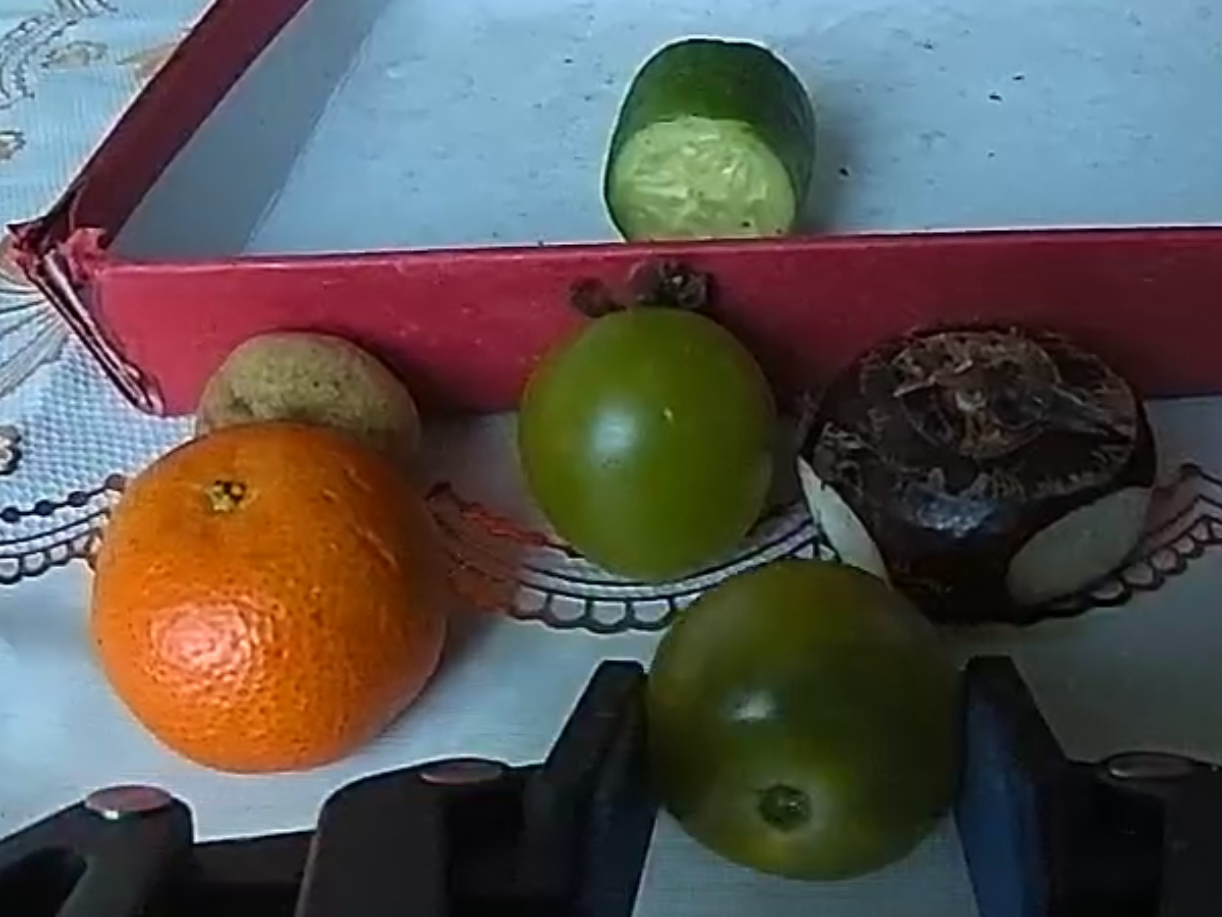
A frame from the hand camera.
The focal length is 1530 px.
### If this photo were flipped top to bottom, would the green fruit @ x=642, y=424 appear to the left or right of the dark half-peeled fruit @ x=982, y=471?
left

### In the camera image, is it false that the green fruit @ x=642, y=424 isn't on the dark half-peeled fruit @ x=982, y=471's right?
no

